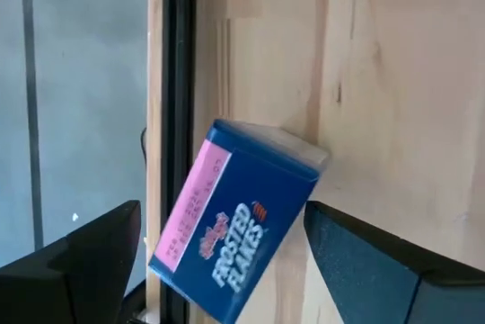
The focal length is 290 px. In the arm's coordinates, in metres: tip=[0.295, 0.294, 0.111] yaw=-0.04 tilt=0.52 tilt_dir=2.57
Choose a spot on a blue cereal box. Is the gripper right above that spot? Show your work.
Blue cereal box: at (257, 166)
Going straight down, the gripper lands at: (227, 215)
Gap right in the picture ≈ 0.011 m
Gap up in the picture ≈ 0.018 m
Picture right, in the arm's axes = (cos(yaw), sin(yaw)) = (cos(-0.04), sin(-0.04)) = (0.999, -0.040)
Picture up, in the arm's axes = (-sin(yaw), cos(yaw)) = (0.040, 0.999)
Move = gap right × picture right + gap up × picture up = 0.011 × (0.999, -0.040) + 0.018 × (0.040, 0.999) = (0.012, 0.018) m
Goal = tip + move = (0.295, 0.294) + (0.012, 0.018) = (0.307, 0.312) m
Length of the move = √(0.012² + 0.018²) = 0.022 m
Lined up (within 0.02 m)? 0.022 ≥ 0.02, so no
